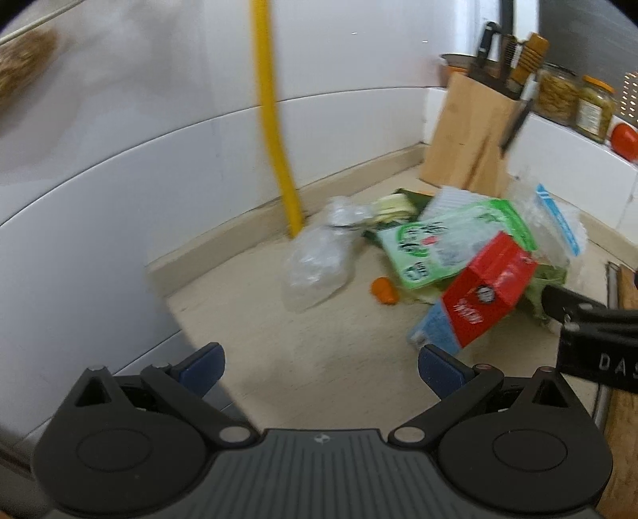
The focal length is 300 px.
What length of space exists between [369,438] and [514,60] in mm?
499

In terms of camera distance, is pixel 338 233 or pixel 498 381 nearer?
pixel 498 381

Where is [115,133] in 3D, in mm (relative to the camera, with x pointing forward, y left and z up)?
(198, 183, 128)

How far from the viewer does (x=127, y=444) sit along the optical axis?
0.05 metres

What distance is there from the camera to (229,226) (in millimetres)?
334

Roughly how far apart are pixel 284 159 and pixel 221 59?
5.49 inches

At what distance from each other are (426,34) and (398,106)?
6.95 inches

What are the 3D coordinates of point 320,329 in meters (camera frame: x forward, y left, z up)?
(0.270, -0.001, -0.049)

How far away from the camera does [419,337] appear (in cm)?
23.0

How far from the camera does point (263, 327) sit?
0.27 meters

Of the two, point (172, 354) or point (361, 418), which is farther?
point (172, 354)

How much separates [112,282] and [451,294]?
31.8 cm

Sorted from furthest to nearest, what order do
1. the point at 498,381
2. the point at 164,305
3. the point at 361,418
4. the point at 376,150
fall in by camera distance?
the point at 376,150 > the point at 164,305 > the point at 361,418 > the point at 498,381

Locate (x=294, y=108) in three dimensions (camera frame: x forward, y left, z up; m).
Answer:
(0.321, 0.031, 0.204)

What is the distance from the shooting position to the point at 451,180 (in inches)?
17.62

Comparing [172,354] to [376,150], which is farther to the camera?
[376,150]

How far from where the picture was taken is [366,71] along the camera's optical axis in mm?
360

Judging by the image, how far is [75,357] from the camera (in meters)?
0.25

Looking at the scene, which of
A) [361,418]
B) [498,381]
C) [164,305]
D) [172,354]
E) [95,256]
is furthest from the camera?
[172,354]

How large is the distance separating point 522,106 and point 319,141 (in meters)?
0.31

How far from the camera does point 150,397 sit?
77 millimetres

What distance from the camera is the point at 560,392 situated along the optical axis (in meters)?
0.07

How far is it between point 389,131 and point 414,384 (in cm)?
42.2
